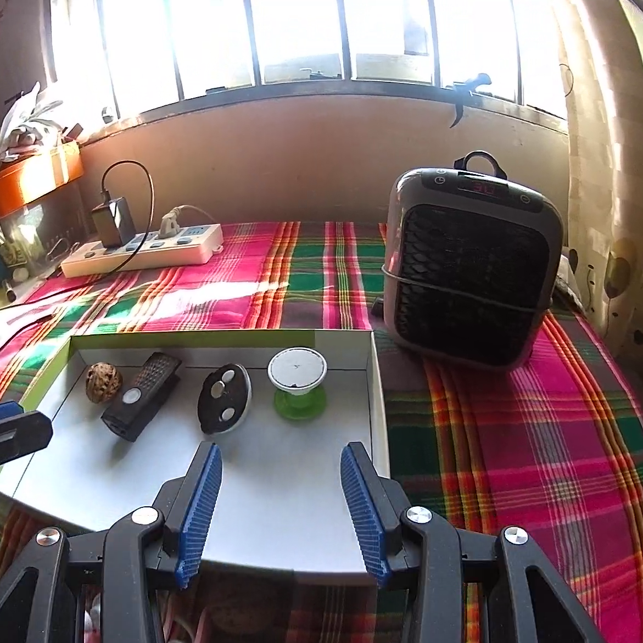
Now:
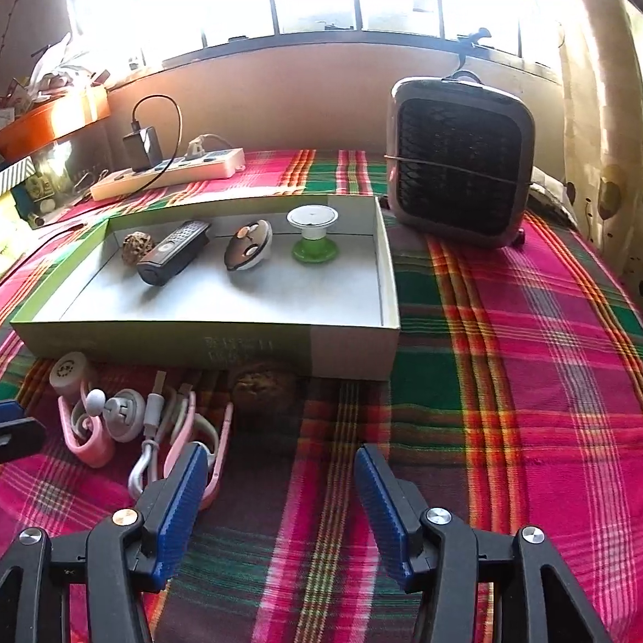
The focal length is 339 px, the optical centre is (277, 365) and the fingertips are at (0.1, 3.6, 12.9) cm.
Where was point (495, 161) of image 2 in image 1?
[514, 284]
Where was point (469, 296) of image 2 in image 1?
[470, 455]
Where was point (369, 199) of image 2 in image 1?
[363, 332]
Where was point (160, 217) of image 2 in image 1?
[126, 341]
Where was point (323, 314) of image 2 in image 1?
[308, 498]
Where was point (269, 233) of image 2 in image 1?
[248, 386]
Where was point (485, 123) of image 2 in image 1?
[505, 237]
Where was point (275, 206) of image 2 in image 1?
[254, 339]
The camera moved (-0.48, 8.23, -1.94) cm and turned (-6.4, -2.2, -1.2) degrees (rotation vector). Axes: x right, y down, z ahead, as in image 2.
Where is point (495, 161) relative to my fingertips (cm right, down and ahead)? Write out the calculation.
Match in image 1: (514, 284)
Lens distortion: too large to triangulate
Estimated depth ~ 16.9 cm
Right of the camera ~ 15.3 cm
Down from the camera ~ -14.4 cm
From the fingertips = (right, down, depth) - fingertips = (15.3, -14.4, 16.9) - (0.1, 3.6, 12.9) = (15.2, -18.0, 4.0) cm
Would closing now pinch that exact spot? no
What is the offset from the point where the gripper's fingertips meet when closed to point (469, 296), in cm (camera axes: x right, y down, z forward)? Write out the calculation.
Match in image 1: (470, 455)
Lens distortion: too large to triangulate
Estimated depth ~ 19.4 cm
Right of the camera ~ 12.6 cm
Down from the camera ~ -4.5 cm
From the fingertips = (right, down, depth) - fingertips = (12.6, -4.5, 19.4) - (0.1, 3.6, 12.9) = (12.5, -8.1, 6.5) cm
Would closing now pinch that exact spot? no
